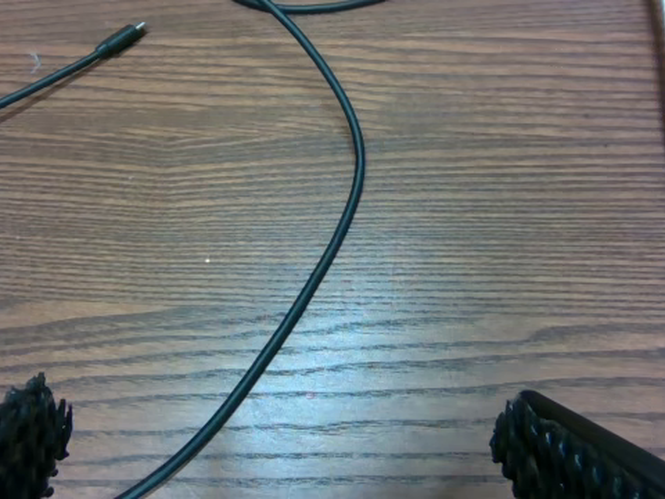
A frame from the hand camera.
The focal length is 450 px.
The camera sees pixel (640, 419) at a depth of 17.2 centimetres.
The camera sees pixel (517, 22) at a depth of 25.7 centimetres.
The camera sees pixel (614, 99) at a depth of 23.4 centimetres.
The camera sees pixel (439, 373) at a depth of 17.8 centimetres.
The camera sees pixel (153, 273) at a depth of 19.5 centimetres.
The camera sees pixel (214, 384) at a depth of 17.5 centimetres.
